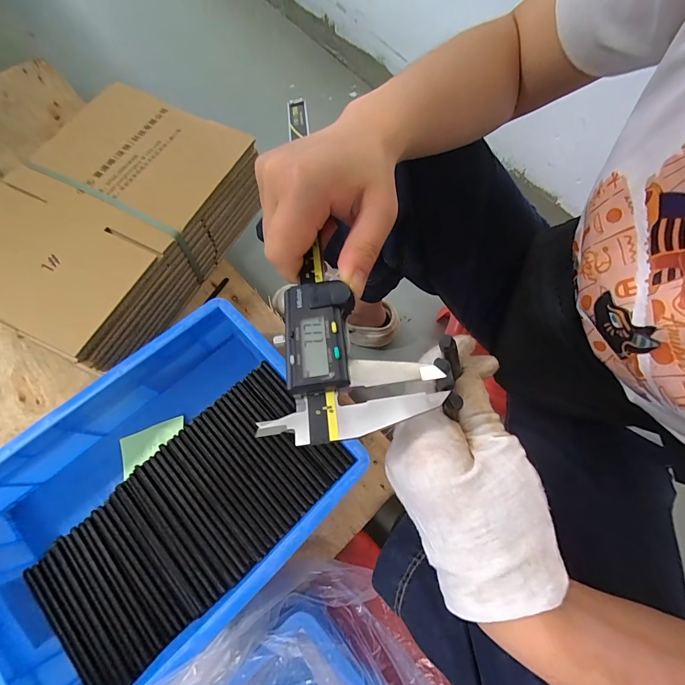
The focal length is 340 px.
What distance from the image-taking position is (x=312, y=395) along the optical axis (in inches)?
5.98

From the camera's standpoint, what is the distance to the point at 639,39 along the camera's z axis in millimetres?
203

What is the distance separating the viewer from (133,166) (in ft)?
1.677

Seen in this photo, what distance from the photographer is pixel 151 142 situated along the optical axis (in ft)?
1.750

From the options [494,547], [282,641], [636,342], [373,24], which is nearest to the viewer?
[494,547]

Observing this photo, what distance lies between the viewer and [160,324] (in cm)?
53.4

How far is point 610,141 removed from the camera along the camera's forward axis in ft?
2.051

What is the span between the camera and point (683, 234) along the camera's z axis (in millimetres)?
191

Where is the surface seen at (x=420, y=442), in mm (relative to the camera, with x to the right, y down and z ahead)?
(35, 45, 151)

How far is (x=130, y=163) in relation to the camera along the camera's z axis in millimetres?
515

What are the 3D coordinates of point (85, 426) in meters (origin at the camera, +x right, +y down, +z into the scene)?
(-0.336, 0.109, 0.440)

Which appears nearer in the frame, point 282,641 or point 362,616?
point 282,641

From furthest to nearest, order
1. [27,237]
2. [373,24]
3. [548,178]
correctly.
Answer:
[373,24], [548,178], [27,237]

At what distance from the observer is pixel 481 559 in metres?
0.144

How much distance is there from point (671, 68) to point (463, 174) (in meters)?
0.157

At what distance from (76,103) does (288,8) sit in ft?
2.402

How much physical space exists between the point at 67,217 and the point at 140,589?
1.642 feet

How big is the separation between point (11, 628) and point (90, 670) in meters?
0.095

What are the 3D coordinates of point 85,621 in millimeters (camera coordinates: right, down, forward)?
(-296, 322, 389)

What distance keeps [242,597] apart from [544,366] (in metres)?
0.404

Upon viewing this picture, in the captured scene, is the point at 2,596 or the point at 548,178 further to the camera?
the point at 548,178

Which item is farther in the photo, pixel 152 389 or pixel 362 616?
pixel 152 389

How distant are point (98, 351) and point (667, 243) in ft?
1.859
